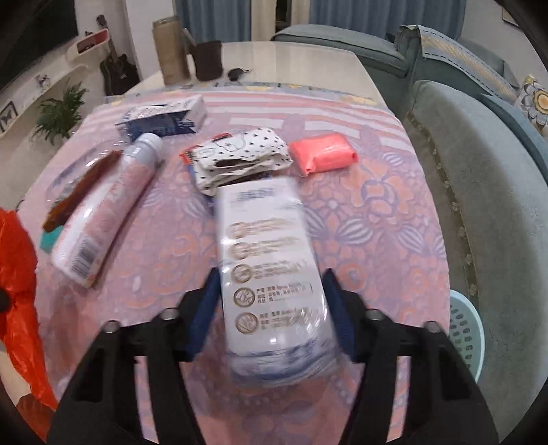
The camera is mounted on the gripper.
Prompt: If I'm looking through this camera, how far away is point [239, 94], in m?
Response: About 0.312 m.

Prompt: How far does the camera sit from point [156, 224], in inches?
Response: About 6.8 in.

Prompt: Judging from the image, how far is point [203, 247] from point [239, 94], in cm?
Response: About 28.4 cm.

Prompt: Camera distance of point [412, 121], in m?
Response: About 0.708 m.

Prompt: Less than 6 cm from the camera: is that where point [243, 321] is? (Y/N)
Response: N.

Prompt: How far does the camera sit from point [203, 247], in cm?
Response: About 16.1 cm.

